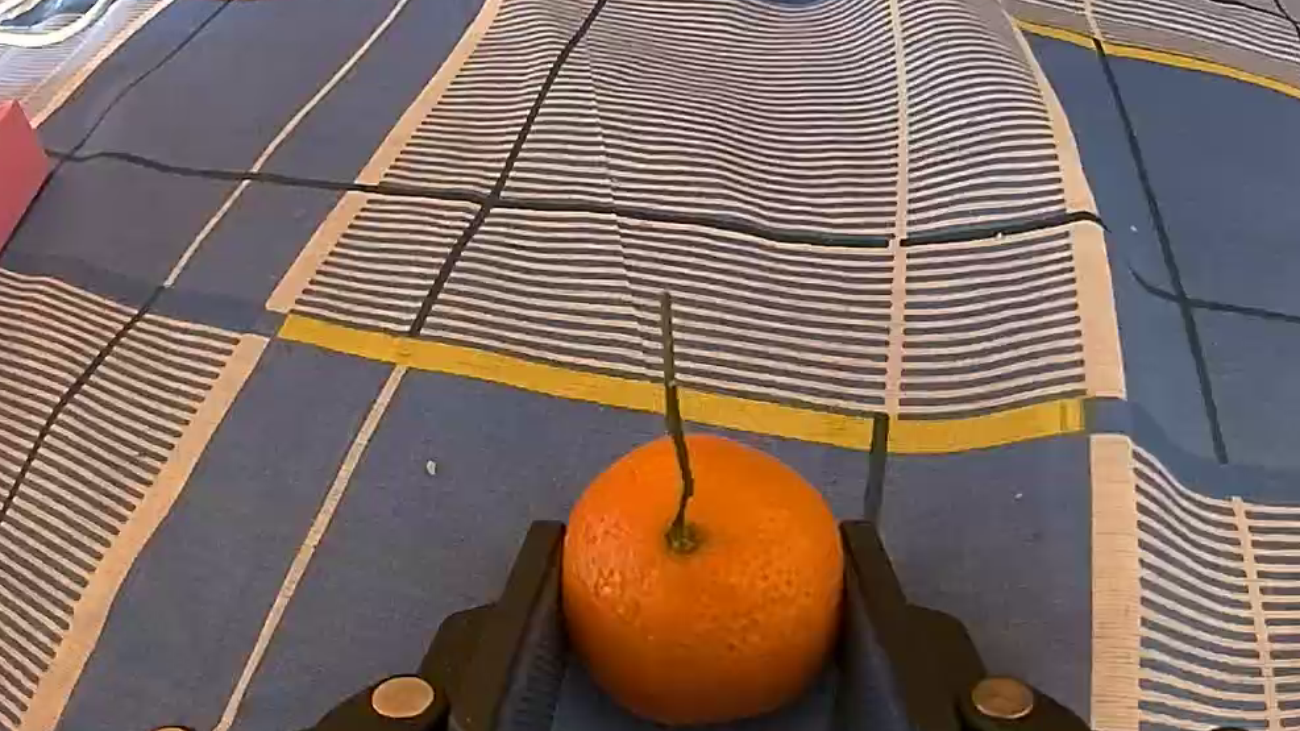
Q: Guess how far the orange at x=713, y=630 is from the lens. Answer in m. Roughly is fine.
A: I'd say 0.09 m.
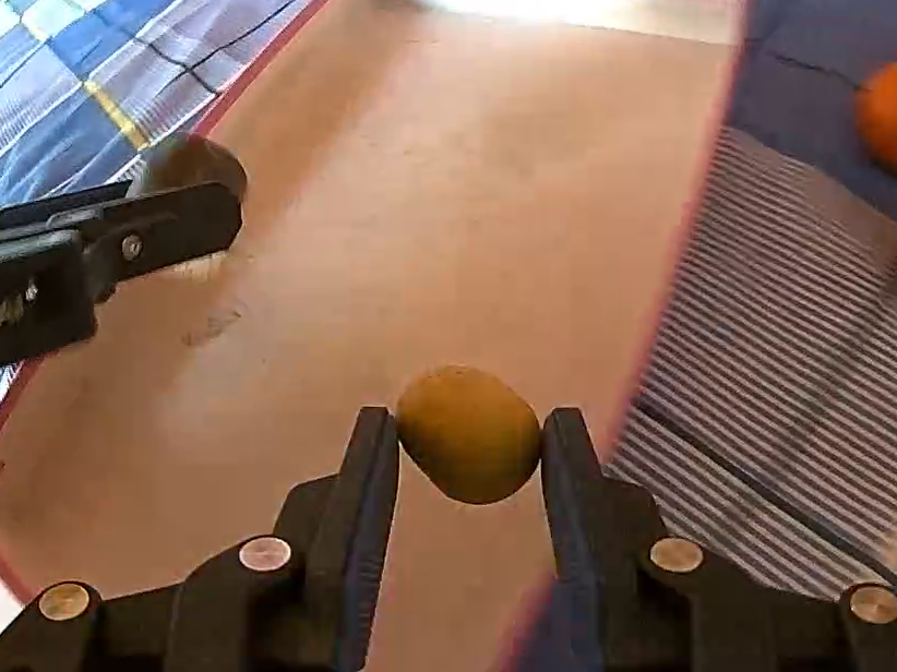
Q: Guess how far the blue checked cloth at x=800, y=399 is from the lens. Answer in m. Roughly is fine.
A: I'd say 0.16 m.
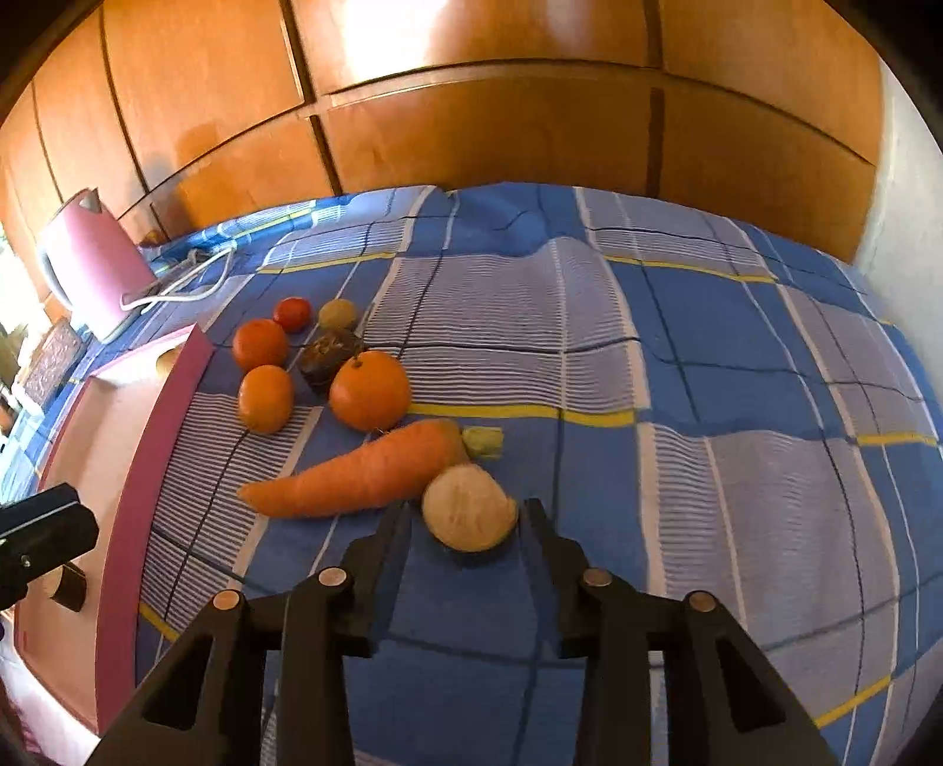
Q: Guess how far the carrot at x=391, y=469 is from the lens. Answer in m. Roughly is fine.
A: I'd say 0.14 m.
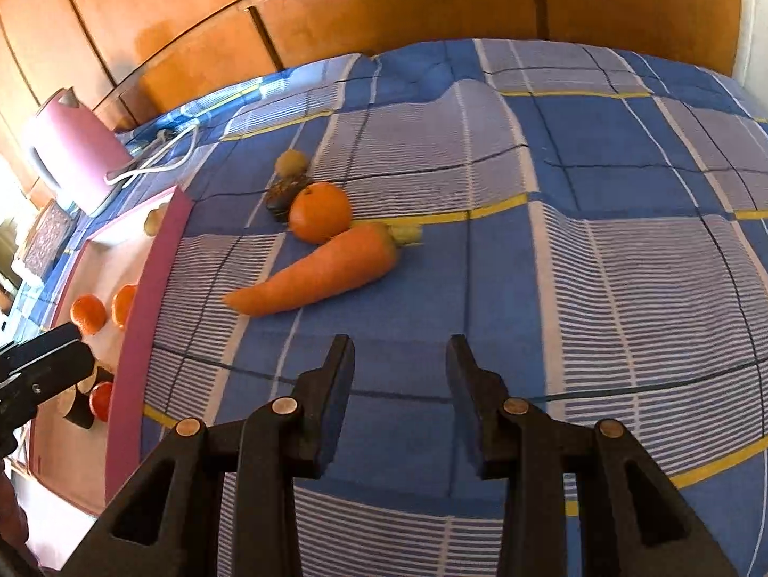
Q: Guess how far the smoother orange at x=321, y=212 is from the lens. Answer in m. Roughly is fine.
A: I'd say 0.19 m.
